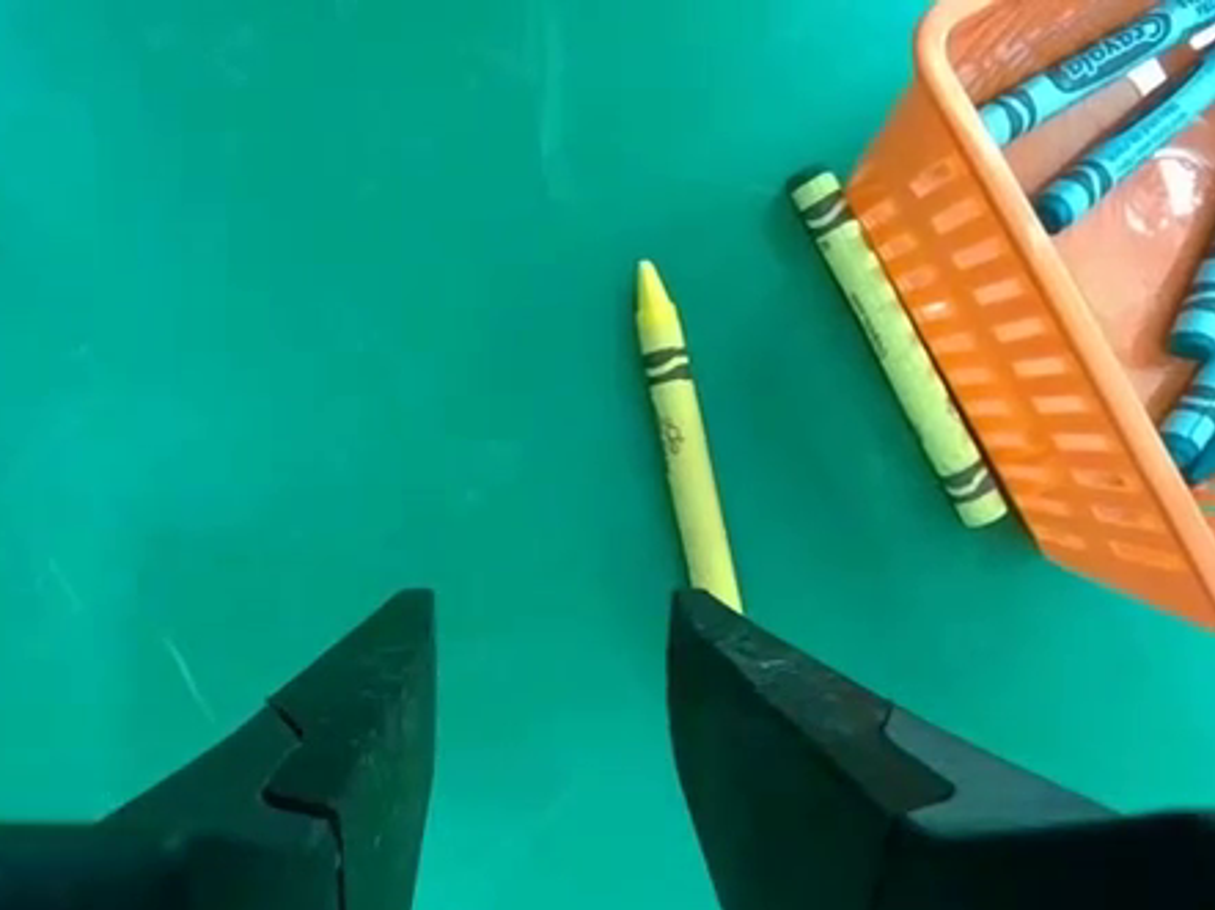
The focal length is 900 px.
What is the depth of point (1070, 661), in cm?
18.3
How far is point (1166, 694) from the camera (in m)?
0.185
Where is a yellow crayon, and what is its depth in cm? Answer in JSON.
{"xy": [658, 317], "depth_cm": 17.2}
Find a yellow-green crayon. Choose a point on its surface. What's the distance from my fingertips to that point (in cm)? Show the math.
Where the fingertips would meet: at (568, 641), depth ≈ 10.9 cm
Yellow-green crayon: at (815, 191), depth ≈ 17.4 cm
Ahead = object depth - fingertip depth = 17.4 - 10.9 = 6.5 cm
Right of the fingertips ≈ 5.5 cm
Down from the fingertips ≈ -7.7 cm
Total distance = sqrt(ahead^2 + right^2 + down^2) = sqrt(6.5^2 + 5.5^2 + (-7.7)^2) = 11.5 cm
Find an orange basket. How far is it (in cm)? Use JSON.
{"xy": [1043, 312], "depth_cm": 13.3}
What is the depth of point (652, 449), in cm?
17.8
